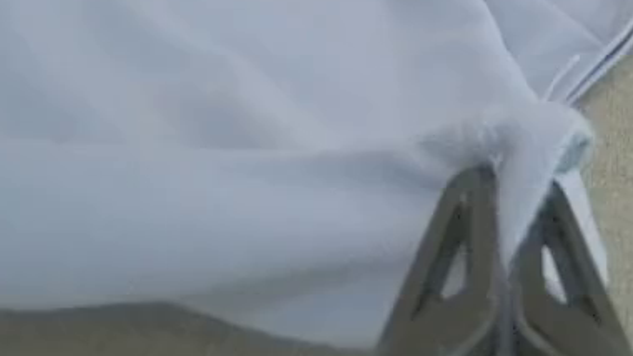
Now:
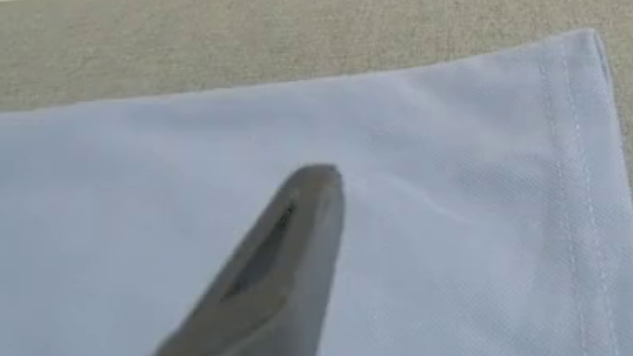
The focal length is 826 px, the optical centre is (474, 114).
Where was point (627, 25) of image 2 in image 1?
out of view
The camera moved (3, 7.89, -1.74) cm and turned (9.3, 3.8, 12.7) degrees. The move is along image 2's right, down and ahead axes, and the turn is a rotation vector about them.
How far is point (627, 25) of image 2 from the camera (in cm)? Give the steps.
Same point in image 1: out of view, so can't triangulate
Depth ≈ 27.6 cm
